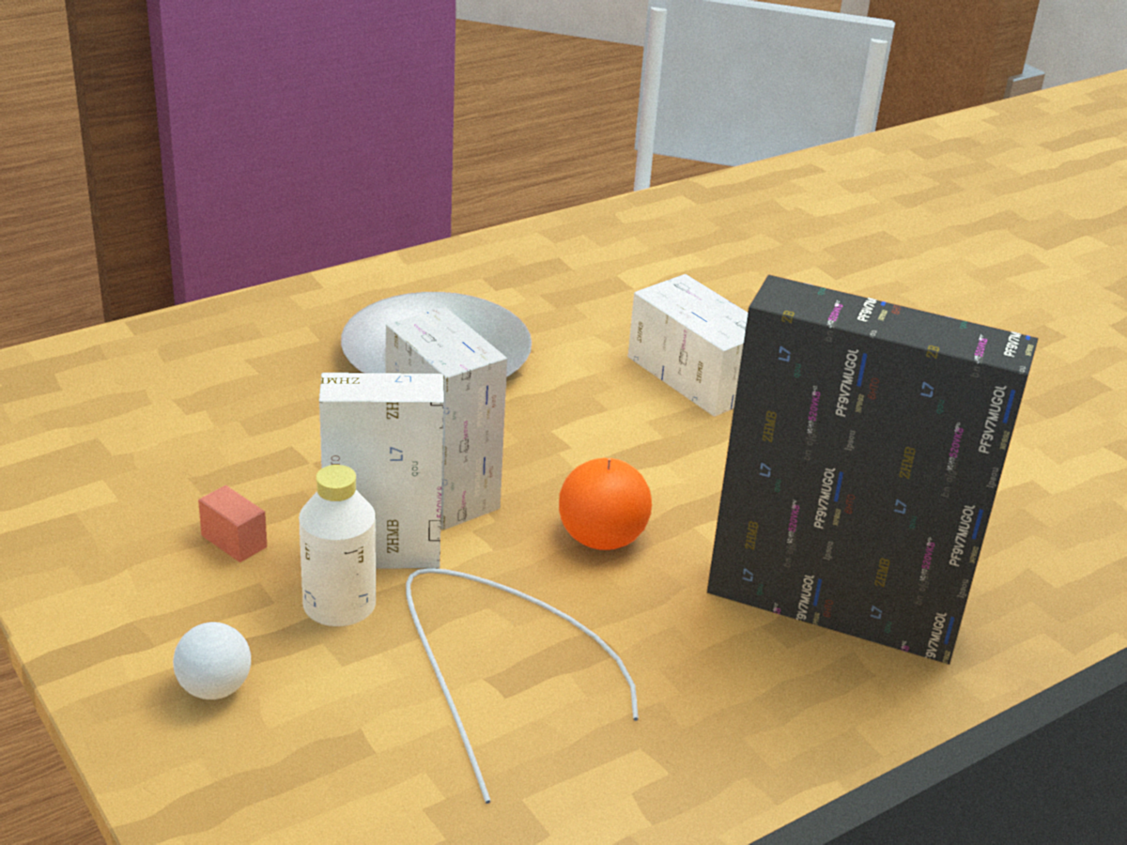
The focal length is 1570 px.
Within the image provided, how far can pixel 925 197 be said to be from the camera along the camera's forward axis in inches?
77.44

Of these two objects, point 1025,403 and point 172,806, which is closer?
point 172,806

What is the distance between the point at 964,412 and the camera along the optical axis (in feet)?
3.72

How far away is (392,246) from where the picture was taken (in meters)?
3.25

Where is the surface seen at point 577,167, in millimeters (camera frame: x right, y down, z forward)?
(35, -662, 4064)

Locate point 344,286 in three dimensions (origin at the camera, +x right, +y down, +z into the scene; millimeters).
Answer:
(-237, -147, 1697)

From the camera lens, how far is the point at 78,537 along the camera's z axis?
132.3cm

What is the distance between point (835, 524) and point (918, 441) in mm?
106

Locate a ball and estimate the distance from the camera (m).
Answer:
(211, 661), 1.143 m

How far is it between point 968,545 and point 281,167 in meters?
2.08

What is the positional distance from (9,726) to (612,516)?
141.0 centimetres

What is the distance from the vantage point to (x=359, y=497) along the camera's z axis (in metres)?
1.22

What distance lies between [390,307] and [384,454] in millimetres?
409

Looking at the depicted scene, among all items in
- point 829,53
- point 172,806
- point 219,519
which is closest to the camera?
point 172,806

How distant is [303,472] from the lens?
4.649ft

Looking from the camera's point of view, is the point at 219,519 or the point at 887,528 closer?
the point at 887,528

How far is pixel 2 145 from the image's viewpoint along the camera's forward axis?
3970 mm

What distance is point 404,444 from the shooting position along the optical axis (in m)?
1.24
